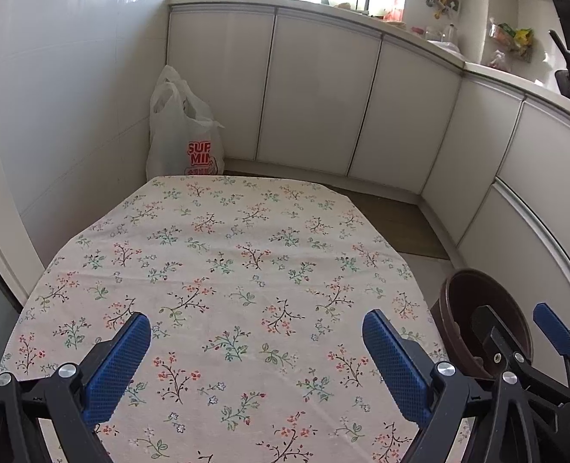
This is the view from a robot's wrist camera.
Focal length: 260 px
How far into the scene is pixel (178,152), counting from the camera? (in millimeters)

815 mm

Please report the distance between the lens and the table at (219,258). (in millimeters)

383 mm

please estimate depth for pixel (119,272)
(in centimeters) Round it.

32 cm

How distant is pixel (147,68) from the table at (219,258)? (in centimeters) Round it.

75 cm

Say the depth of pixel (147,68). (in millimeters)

675 mm

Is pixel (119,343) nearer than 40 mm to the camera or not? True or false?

False

